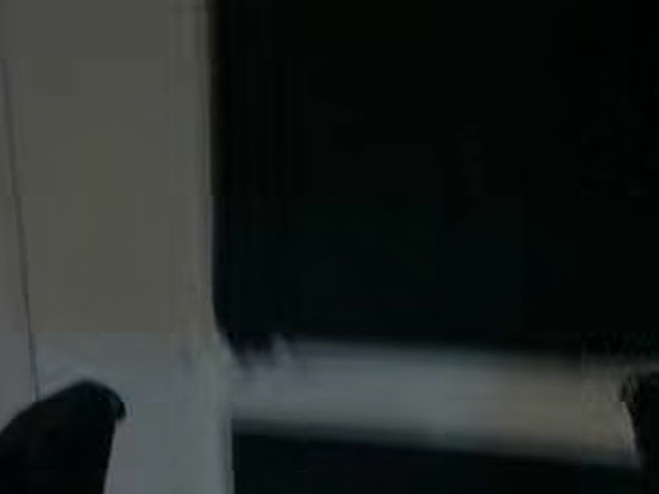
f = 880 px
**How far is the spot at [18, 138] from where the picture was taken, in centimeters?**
73.0 centimeters, roughly.

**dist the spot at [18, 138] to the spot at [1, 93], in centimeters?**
Approximately 3.9 centimeters.

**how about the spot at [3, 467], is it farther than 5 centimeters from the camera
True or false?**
true

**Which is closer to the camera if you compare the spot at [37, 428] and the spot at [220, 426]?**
The spot at [37, 428].

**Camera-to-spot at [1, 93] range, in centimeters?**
Looks like 72.7 centimeters.

